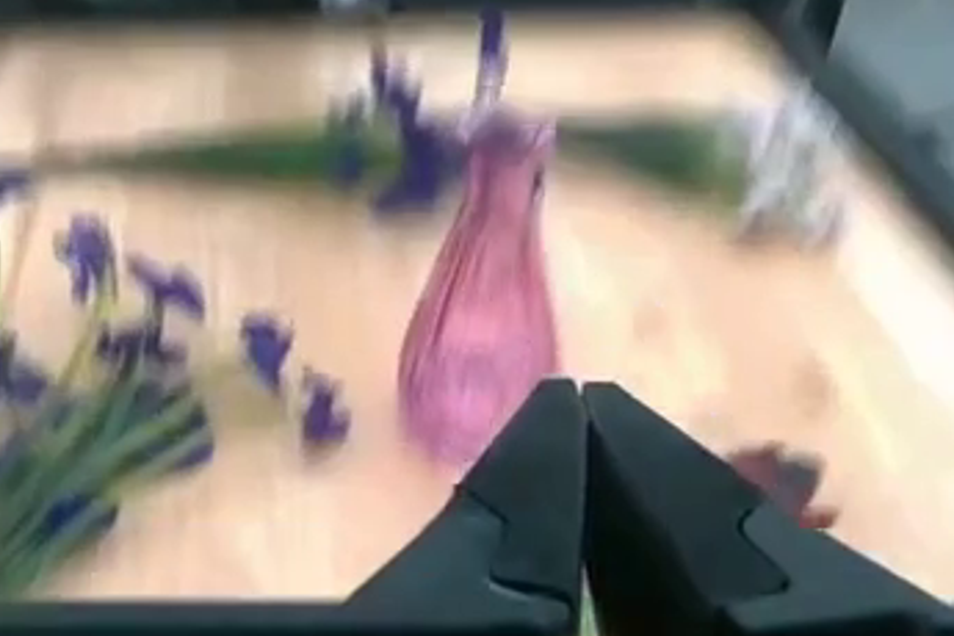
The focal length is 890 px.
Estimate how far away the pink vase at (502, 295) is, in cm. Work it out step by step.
Physical size ≈ 4.6 cm
Edge pixels: (432, 273), (550, 311)
Apparent size = √((550 − 432)² + (311 − 273)²) = 124 px
Distance from the camera = focal length × physical size ÷ apparent size = 890 × 4.6 ÷ 124 = 33.0 cm
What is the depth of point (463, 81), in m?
0.60
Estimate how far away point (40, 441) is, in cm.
35.6
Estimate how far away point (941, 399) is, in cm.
41.7
